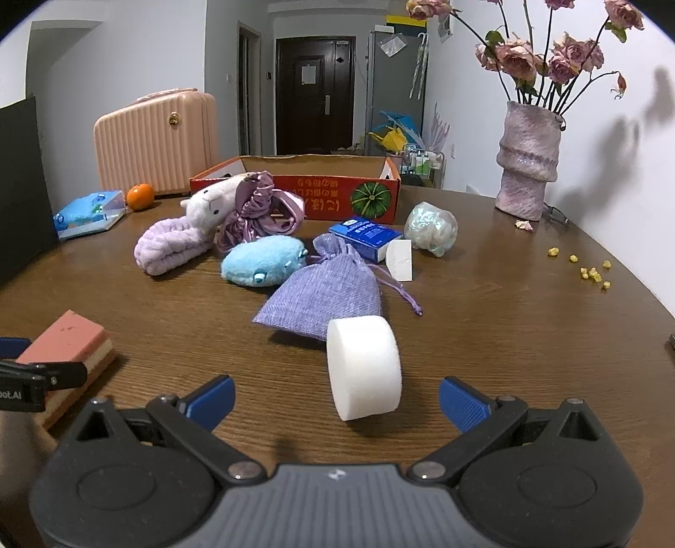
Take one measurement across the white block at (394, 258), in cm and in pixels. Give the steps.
Physical span ~ 3.1 cm
Edge pixels: (384, 259), (412, 258)
Span in pixels = sqrt((412 - 384)**2 + (259 - 258)**2) = 28 px
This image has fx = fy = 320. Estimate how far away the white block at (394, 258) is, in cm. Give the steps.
Depth = focal length * physical span / span in pixels = 320 * 3.1 / 28 = 35.4 cm
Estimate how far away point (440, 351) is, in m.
0.242
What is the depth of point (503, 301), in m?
0.303
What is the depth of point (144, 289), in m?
0.304
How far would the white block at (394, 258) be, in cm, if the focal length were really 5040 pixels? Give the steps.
Depth = focal length * physical span / span in pixels = 5040 * 3.1 / 28 = 558.0 cm
